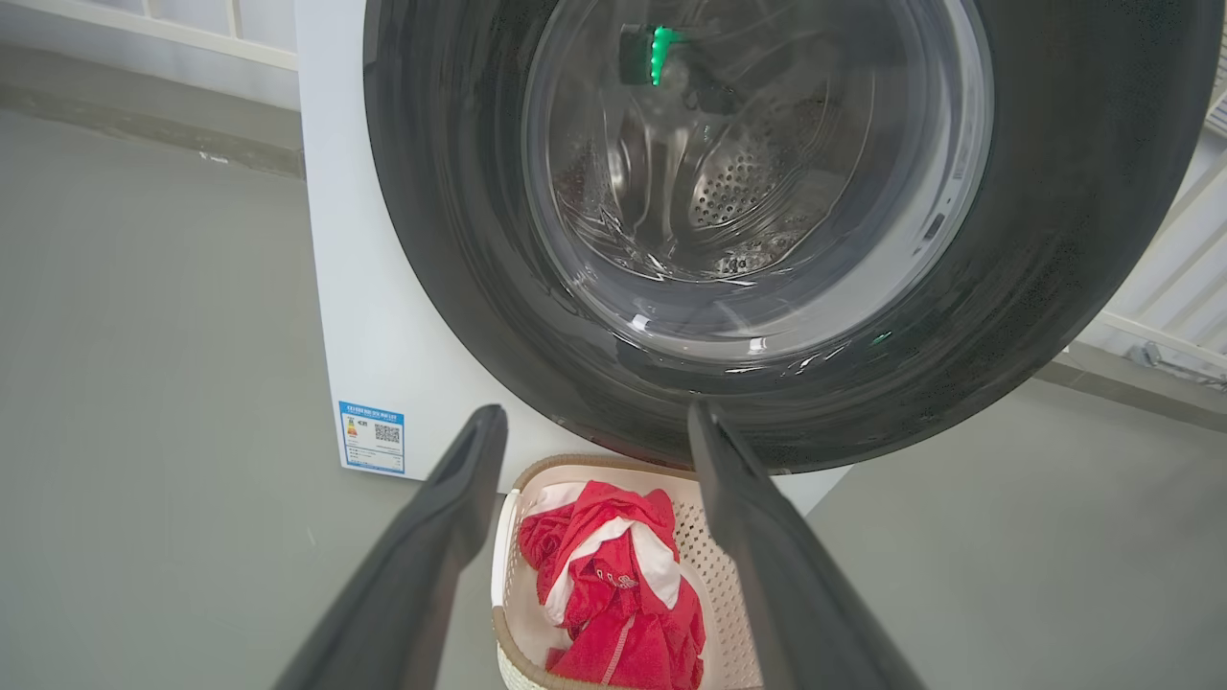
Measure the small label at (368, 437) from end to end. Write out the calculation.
True size ≈ 7.0 cm
Edge pixels: (343, 437), (403, 437)
Size in pixels = 403 - 343 = 60 px
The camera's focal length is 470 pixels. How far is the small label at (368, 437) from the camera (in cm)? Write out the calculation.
Distance from the camera = focal length × true size / size in pixels = 470 × 7.0 / 60 = 54.8 cm
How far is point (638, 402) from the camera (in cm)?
42.9
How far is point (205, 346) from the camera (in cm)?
66.7
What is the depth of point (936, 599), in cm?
64.9
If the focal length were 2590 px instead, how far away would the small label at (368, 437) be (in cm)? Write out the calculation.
Distance from the camera = focal length × true size / size in pixels = 2590 × 7.0 / 60 = 302.2 cm
